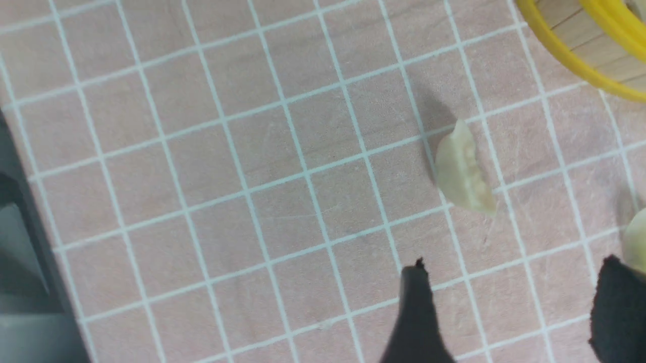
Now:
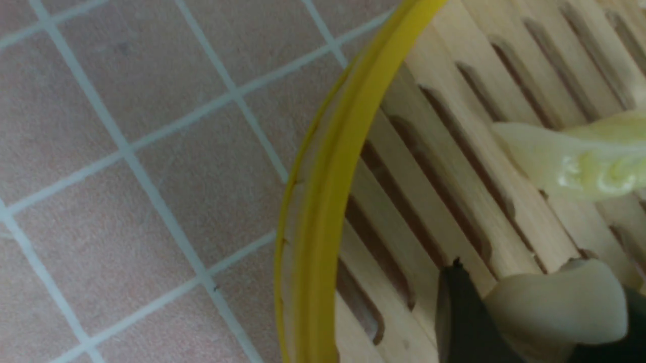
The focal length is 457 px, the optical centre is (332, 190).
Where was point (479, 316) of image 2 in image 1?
on the gripper
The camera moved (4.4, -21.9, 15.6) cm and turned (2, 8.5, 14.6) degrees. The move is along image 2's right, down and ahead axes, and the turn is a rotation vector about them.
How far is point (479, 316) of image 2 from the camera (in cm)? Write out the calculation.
Same point in image 1: it moves with the camera, so can't triangulate
Depth ~ 8.9 cm
